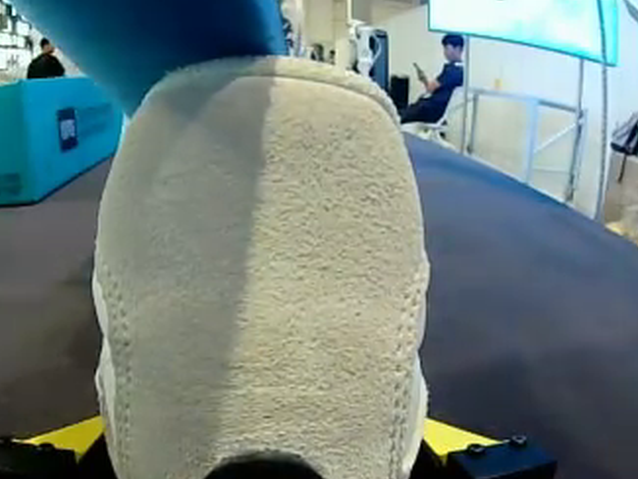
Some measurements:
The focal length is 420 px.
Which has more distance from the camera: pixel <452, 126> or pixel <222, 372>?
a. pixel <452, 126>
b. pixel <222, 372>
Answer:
a
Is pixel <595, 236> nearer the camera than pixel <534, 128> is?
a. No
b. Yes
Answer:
b
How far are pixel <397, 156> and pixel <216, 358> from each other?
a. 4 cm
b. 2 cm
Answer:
a
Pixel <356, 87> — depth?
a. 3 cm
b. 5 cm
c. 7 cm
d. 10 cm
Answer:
c
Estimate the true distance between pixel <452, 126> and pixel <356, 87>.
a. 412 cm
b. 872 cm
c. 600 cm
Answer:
a
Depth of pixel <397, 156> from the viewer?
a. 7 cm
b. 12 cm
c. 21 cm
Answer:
a
